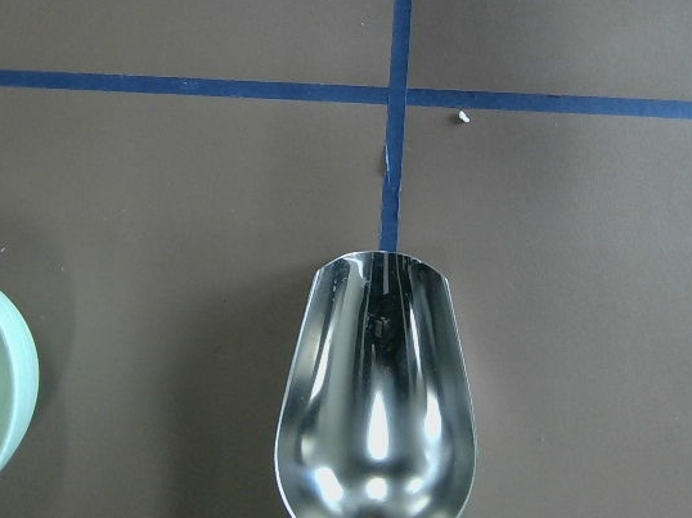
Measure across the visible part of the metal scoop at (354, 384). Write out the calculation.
True span ≈ 9.2 cm
Opposite edges: (287, 384), (467, 384)
Span in pixels = 467 − 287 = 180 px
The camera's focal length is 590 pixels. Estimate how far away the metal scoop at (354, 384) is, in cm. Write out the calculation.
Distance = focal length × true span / span in pixels = 590 × 9.2 / 180 = 30.2 cm
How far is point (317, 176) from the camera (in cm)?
34.0
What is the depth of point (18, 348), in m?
0.313
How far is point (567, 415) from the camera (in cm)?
32.5
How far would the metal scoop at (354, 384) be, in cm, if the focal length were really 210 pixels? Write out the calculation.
Distance = focal length × true span / span in pixels = 210 × 9.2 / 180 = 10.7 cm
